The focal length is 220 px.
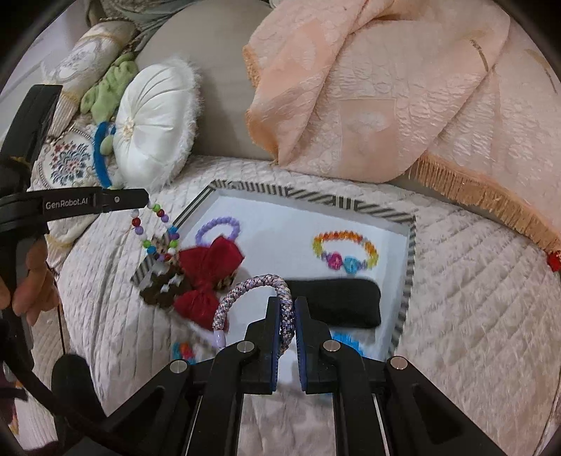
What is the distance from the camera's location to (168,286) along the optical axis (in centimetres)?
24.2

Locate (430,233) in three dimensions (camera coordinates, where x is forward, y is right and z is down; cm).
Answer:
(24.9, 20.5, -2.1)

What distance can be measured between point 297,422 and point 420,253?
240 mm

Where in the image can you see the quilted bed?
(466, 298)

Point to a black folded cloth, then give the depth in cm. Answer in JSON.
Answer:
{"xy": [337, 302], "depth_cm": 19.0}

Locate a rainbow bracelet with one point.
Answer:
(345,250)

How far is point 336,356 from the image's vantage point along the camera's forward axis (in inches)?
2.76

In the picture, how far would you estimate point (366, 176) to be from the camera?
1.054 feet

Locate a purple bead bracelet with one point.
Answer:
[218, 228]

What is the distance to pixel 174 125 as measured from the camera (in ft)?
1.227

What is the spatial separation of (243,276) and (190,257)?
70mm

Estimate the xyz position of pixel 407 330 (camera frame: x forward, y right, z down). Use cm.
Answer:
(18.6, 13.0, 8.5)

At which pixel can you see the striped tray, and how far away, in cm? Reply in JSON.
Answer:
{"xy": [409, 253], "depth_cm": 21.3}

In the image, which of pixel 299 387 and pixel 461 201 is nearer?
pixel 299 387

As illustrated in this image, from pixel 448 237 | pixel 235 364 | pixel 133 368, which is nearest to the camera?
pixel 235 364

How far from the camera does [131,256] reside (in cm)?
34.5

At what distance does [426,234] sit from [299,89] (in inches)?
11.28

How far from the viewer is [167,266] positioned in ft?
0.888

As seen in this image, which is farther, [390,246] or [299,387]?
[390,246]

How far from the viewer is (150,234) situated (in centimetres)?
37.2

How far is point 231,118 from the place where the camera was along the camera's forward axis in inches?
17.23

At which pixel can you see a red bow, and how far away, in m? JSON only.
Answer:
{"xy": [207, 270], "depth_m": 0.233}

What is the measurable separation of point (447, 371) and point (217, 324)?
0.741ft
